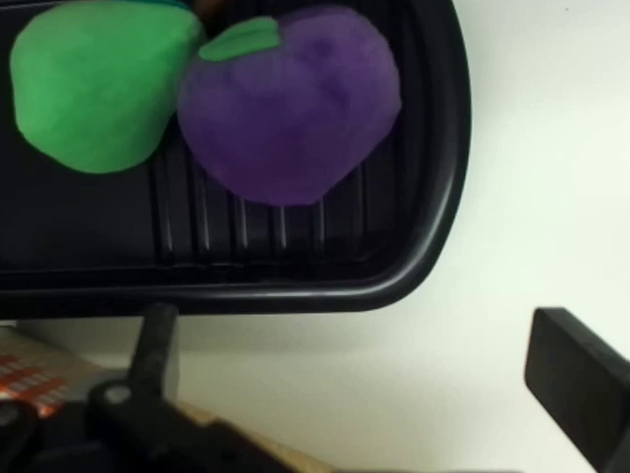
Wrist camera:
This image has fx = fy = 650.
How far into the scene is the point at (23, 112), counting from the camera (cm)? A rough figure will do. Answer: 23 cm
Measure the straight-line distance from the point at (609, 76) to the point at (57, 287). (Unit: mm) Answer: 245 mm
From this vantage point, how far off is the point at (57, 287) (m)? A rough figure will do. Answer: 0.28 m
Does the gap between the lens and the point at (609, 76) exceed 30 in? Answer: no
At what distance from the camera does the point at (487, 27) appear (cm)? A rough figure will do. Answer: 28 cm
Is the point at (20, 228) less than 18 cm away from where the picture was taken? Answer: no
